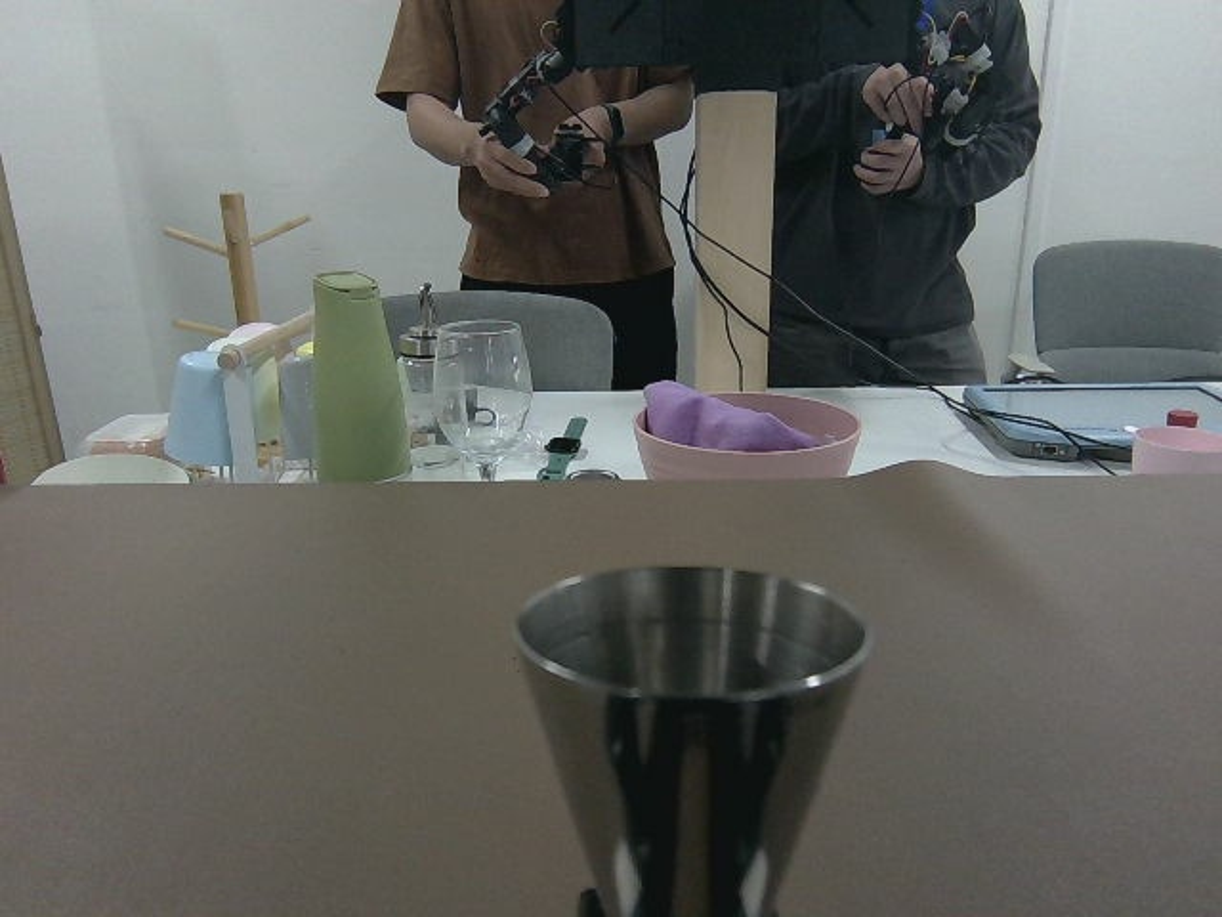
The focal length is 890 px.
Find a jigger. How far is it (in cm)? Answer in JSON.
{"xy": [694, 747], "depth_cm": 17.6}
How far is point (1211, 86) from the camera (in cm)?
230.8
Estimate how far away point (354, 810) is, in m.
0.30
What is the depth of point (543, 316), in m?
1.31
